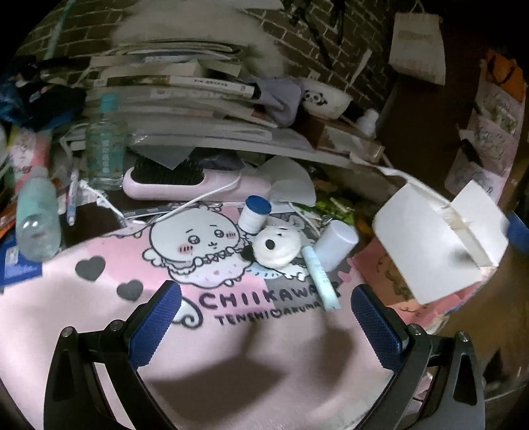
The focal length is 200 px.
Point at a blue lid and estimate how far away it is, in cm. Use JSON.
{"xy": [258, 204], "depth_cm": 22.1}
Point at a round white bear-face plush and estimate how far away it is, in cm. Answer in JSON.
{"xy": [277, 246], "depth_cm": 19.0}
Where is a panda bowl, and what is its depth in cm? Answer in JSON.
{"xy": [325, 97], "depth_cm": 28.7}
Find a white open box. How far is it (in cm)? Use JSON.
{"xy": [436, 241], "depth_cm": 14.2}
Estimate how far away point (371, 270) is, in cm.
24.4
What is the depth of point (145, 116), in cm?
19.3
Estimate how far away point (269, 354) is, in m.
0.13
